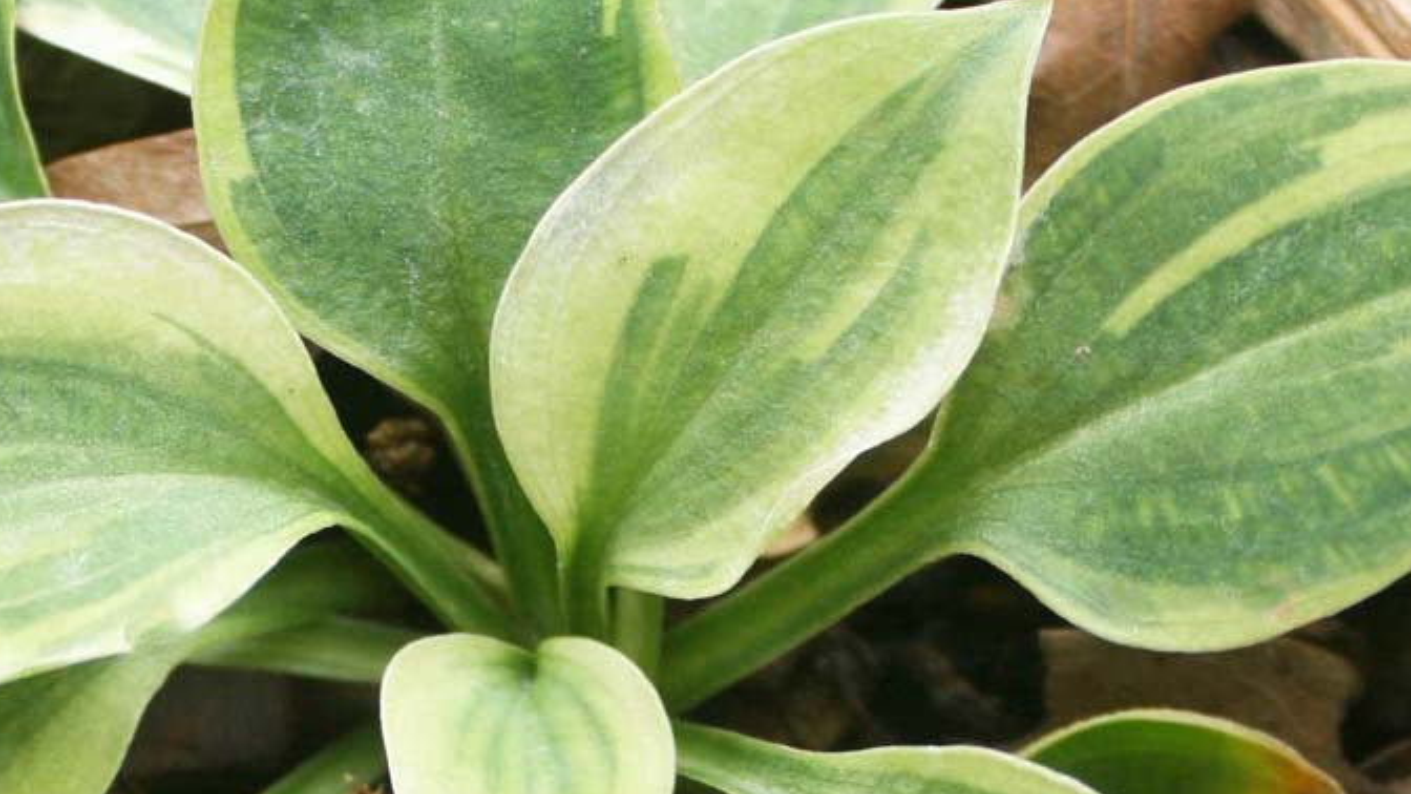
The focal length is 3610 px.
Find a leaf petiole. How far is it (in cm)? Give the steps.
Pixel: (801, 597)
Edges: (666, 690), (922, 515)
Apparent span = sqrt((922 - 666)^2 + (690 - 515)^2) = 310 px
Physical span: about 2.1 cm
Depth = focal length * physical span / apparent span = 3610 * 2.1 / 310 = 24.5 cm
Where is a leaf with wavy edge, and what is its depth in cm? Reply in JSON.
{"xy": [1258, 358], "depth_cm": 22.2}
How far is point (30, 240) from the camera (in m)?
0.217
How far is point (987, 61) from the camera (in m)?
0.216
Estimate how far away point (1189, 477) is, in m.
0.224
